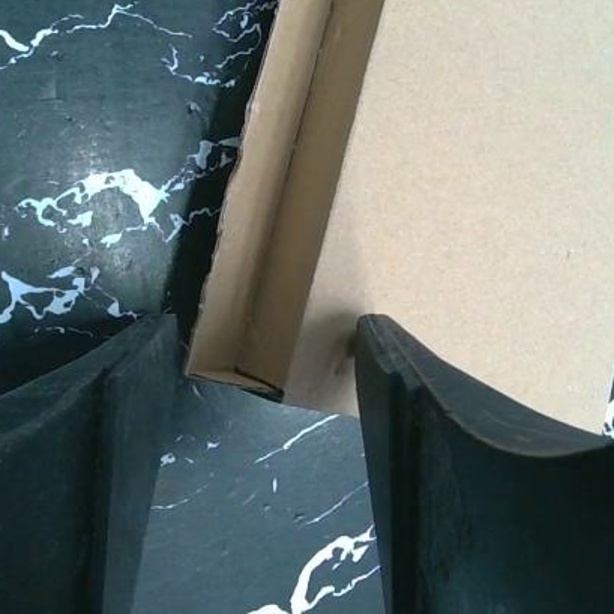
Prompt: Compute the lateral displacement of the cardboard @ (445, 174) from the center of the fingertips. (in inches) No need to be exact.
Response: right by 2in

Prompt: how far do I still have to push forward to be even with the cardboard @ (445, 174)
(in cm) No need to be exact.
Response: approx. 4cm

